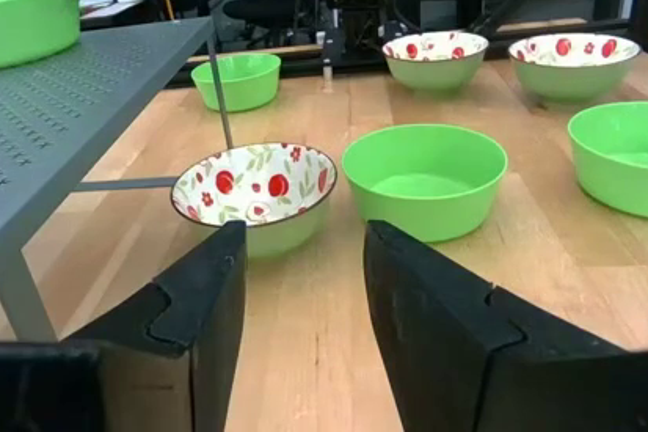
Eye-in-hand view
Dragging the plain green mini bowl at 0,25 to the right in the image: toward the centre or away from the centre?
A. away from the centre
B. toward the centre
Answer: B. toward the centre
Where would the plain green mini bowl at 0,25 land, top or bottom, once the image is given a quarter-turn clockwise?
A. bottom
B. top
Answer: B. top
